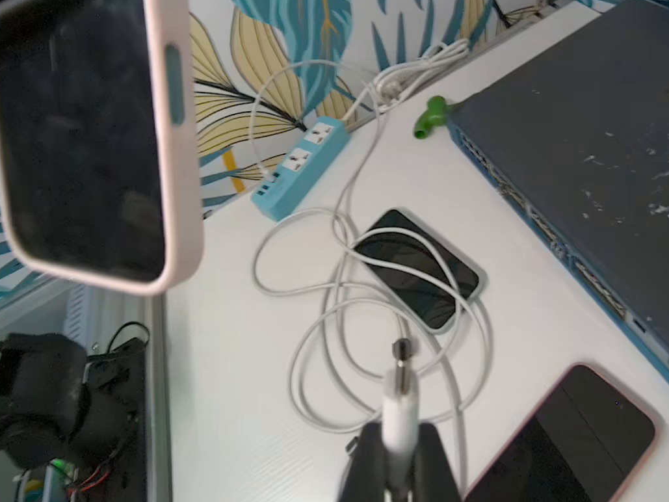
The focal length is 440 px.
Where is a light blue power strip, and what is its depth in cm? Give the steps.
Pixel: (283, 188)
Edge pixels: (263, 213), (342, 123)
Apparent span = √((342 − 263)² + (213 − 123)²) = 120 px
Actual span ≈ 16.0 cm
Distance from the camera = focal length × actual span ÷ apparent span = 440 × 16.0 ÷ 120 = 58.7 cm
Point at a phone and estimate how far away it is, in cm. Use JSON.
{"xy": [552, 484], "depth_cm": 32.2}
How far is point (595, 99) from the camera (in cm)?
48.4
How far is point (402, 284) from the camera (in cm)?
46.6
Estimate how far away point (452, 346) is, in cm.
41.4
